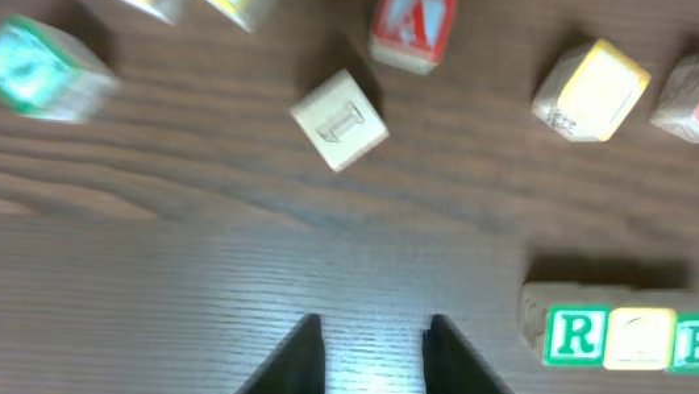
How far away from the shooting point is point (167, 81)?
207 mm

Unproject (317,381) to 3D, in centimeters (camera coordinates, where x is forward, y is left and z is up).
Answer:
(8.9, 0.6, -3.8)

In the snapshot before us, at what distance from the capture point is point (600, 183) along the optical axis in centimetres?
21.4

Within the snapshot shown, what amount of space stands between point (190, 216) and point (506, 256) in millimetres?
161

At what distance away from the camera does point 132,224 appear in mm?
216

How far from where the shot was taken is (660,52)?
205 mm

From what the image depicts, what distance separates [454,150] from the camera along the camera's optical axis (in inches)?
8.34

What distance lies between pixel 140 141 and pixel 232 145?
0.04 metres

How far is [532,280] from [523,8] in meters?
0.14

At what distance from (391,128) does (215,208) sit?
0.10 meters

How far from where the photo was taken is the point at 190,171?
8.38 inches

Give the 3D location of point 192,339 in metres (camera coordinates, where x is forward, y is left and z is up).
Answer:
(0.224, 0.080, -0.073)

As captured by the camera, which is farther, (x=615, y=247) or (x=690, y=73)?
(x=615, y=247)

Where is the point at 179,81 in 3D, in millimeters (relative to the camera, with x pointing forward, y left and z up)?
(207, 81, 56)

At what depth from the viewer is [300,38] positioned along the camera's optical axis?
20.5 cm

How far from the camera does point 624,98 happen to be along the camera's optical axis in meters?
0.18

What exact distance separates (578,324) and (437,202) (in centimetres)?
8.6

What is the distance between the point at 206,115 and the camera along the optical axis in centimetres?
20.9

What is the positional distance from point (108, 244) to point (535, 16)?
23.9cm
